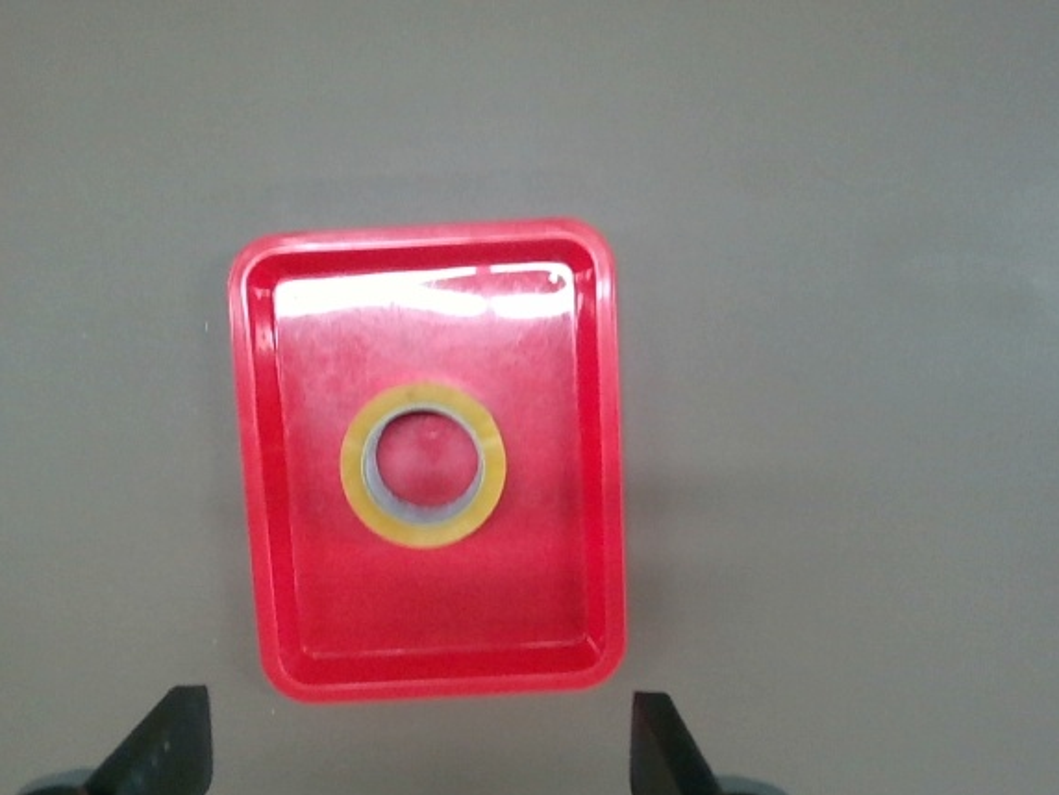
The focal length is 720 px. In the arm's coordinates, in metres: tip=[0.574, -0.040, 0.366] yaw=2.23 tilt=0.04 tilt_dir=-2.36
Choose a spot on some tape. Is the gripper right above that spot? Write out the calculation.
Tape: at (406, 523)
Spot straight below the gripper: (458, 491)
Error right in the picture: about -0.034 m
Error up in the picture: about -0.015 m
Picture right, in the arm's axes = (cos(yaw), sin(yaw)) = (cos(2.23), sin(2.23)) = (-0.612, 0.790)
Picture up, in the arm's axes = (-sin(yaw), cos(yaw)) = (-0.790, -0.612)
Move = error right * picture right + error up * picture up = -0.034 * (-0.612, 0.790) + (-0.015) * (-0.790, -0.612) = (0.033, -0.018) m
Target = tip + move = (0.574, -0.040) + (0.033, -0.018) = (0.607, -0.058) m
Length of the move = sqrt(0.033^2 + (-0.018)^2) = 0.038 m
Lined up (within 0.02 m)? 0.038 >= 0.02, so no
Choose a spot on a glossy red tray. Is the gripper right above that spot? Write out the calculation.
Glossy red tray: at (426, 371)
Spot straight below the gripper: (458, 491)
Error right in the picture: about -0.022 m
Error up in the picture: about 0.089 m
Picture right, in the arm's axes = (cos(yaw), sin(yaw)) = (cos(2.23), sin(2.23)) = (-0.612, 0.790)
Picture up, in the arm's axes = (-sin(yaw), cos(yaw)) = (-0.790, -0.612)
Move = error right * picture right + error up * picture up = -0.022 * (-0.612, 0.790) + 0.089 * (-0.790, -0.612) = (-0.057, -0.072) m
Target = tip + move = (0.574, -0.040) + (-0.057, -0.072) = (0.517, -0.112) m
Length of the move = sqrt((-0.057)^2 + (-0.072)^2) = 0.092 m
Lined up (within 0.02 m)? 0.092 >= 0.02, so no
